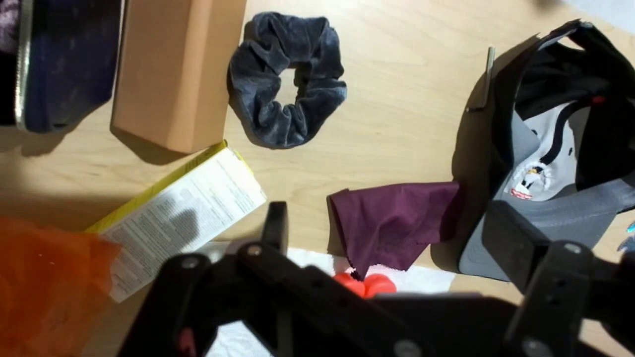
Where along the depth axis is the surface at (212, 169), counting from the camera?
approx. 0.26 metres
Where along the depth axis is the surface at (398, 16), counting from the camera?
approx. 0.30 metres
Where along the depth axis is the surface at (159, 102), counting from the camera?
approx. 0.22 metres
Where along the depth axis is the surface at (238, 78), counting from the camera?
approx. 0.25 metres
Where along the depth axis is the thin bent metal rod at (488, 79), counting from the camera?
approx. 0.34 metres
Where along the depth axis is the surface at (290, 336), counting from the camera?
approx. 0.10 metres
